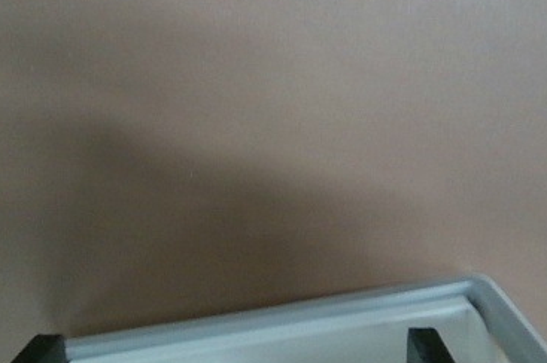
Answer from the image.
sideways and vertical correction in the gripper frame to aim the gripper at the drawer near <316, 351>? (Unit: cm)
In the gripper's own frame, pointing the fingers straight at the drawer near <316, 351> calls for a shift of 3.5 cm to the right and 8.8 cm down.

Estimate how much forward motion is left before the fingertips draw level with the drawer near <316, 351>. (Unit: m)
The drawer near <316, 351> lies ahead of the gripper tips, along the gripper axis, by 0.174 m.

